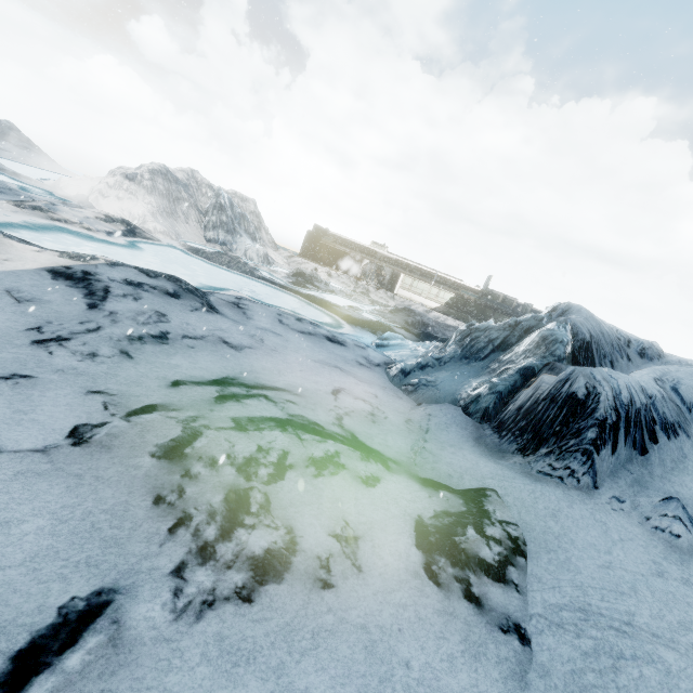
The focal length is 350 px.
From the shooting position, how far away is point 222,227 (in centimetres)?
3362

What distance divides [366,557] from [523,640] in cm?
206

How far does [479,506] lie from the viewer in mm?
6207

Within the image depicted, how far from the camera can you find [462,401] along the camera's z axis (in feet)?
35.6

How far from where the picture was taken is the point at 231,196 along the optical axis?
3991 cm

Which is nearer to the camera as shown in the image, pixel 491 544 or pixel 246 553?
pixel 246 553

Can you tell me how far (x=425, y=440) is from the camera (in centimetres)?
897

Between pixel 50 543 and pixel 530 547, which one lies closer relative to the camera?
pixel 50 543

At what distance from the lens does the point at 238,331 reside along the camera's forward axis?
11773mm

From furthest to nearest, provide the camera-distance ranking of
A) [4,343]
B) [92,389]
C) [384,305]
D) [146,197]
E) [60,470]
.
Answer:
[384,305] > [146,197] > [4,343] > [92,389] > [60,470]

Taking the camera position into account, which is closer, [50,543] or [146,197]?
[50,543]

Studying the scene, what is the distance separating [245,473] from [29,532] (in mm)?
2299

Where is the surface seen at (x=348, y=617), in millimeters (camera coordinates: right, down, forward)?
(18, 2989, 3818)

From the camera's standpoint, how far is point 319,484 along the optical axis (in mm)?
5418

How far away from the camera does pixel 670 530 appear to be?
19.2ft

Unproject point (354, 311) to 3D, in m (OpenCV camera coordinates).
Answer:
(0.61, -2.66, 26.20)

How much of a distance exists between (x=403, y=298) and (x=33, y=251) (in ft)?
127

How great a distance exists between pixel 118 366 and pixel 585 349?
1343 centimetres

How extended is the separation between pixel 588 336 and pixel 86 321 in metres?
14.9

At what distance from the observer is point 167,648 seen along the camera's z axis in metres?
2.97

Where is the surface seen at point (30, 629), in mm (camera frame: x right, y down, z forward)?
(-2560, 2297, 2811)

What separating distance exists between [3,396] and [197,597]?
4.30 meters

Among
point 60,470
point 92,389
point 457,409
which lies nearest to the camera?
point 60,470
